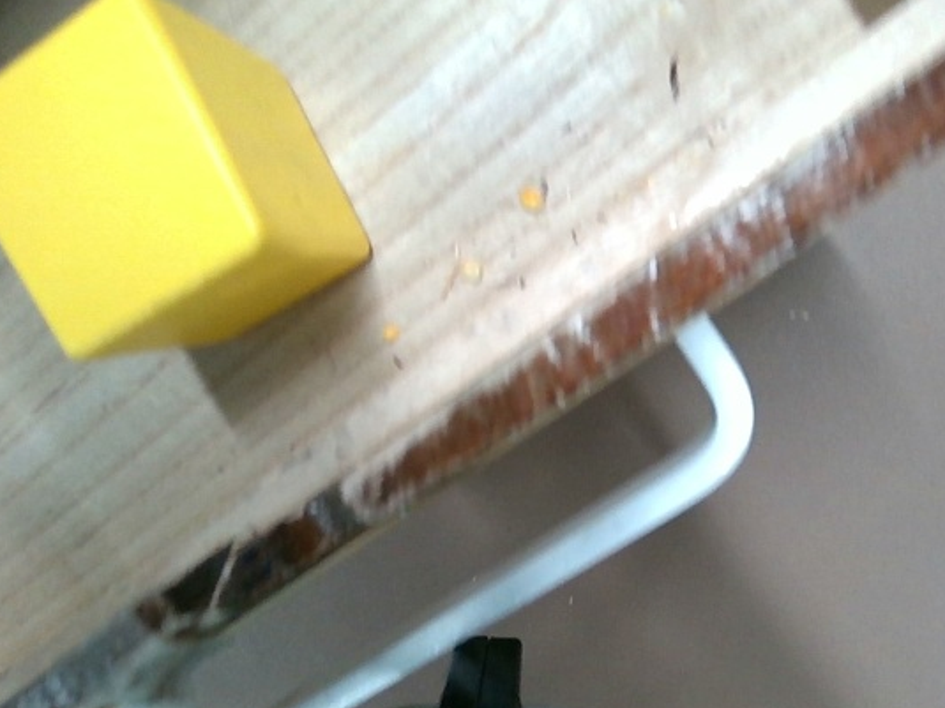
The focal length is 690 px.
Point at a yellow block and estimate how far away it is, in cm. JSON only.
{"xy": [154, 172], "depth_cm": 12.0}
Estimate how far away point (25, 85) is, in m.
0.121
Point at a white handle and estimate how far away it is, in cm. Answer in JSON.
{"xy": [666, 482], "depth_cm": 13.8}
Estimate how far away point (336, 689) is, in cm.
15.9
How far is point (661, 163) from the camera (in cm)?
15.4
